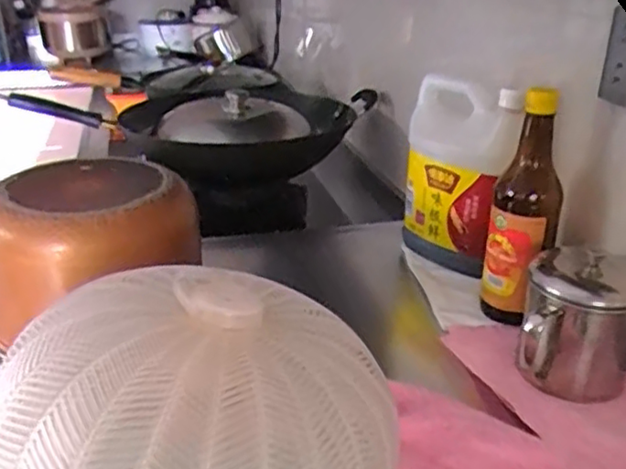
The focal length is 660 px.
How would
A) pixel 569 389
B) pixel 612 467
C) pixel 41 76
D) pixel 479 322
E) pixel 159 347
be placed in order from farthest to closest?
pixel 41 76
pixel 479 322
pixel 569 389
pixel 612 467
pixel 159 347

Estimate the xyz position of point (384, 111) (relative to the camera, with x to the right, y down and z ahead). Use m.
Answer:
(0.148, -0.253, 1.353)

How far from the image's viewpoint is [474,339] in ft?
2.19

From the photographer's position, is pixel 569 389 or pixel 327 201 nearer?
pixel 569 389

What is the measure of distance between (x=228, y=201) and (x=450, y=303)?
57.5 centimetres

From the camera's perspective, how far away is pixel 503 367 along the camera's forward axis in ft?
2.05

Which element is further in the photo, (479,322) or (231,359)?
(479,322)

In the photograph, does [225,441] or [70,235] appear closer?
[225,441]

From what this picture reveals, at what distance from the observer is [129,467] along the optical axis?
286 millimetres

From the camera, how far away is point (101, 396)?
303mm

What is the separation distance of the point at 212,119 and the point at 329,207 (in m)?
0.28

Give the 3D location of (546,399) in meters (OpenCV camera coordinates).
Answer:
(0.204, 0.144, 0.575)

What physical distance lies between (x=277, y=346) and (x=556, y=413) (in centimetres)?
31.4

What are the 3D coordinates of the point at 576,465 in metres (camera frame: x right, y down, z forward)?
(0.200, 0.175, 0.499)

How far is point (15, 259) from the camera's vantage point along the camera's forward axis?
60.9cm

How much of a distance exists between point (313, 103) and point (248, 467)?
39.55 inches

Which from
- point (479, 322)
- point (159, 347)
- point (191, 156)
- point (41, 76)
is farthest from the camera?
point (41, 76)

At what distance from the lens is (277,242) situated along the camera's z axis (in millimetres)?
974

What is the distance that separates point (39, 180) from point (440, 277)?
462mm

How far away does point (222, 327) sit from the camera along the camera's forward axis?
355 mm

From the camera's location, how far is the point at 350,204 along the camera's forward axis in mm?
1604

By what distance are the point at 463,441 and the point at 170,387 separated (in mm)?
296

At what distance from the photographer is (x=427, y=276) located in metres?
0.80
